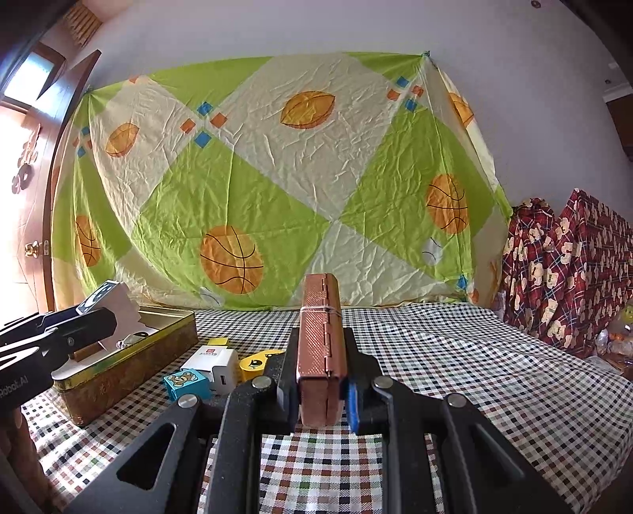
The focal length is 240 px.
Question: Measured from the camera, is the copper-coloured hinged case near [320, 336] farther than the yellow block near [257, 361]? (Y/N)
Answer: N.

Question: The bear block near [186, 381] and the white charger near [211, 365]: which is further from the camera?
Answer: white charger

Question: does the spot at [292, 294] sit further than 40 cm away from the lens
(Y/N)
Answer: Y.

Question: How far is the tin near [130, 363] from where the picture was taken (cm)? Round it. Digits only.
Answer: 20

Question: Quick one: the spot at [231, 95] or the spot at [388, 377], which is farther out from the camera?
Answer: spot at [231, 95]

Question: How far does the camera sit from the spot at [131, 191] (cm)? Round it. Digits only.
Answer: 48

